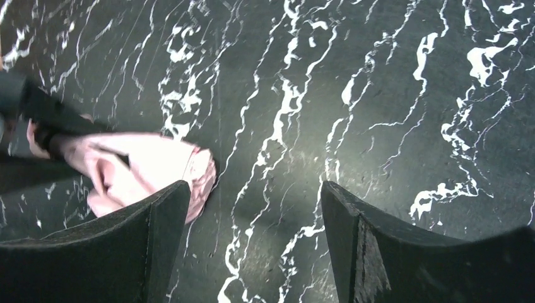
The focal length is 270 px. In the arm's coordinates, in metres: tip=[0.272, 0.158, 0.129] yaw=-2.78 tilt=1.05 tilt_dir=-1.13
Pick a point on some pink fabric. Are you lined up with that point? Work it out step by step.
Pink fabric: pixel (168, 160)
Where the gripper would land if lowered vertically: (273, 192)
Gap right in the image: about -0.078 m
Gap up in the image: about 0.024 m
Image right, in the arm's axes = (cos(yaw), sin(yaw)) = (cos(-2.78), sin(-2.78)) = (-0.935, -0.354)
Image up, in the arm's axes = (-sin(yaw), cos(yaw)) = (0.354, -0.935)
Move = gap right * image right + gap up * image up = -0.078 * (-0.935, -0.354) + 0.024 * (0.354, -0.935) = (0.081, 0.005) m
Target = tip + move = (0.272, 0.158) + (0.081, 0.005) = (0.353, 0.163) m
Length of the move = sqrt(0.081^2 + 0.005^2) = 0.081 m
Lined up (within 0.02 m)? 0.081 >= 0.02, so no
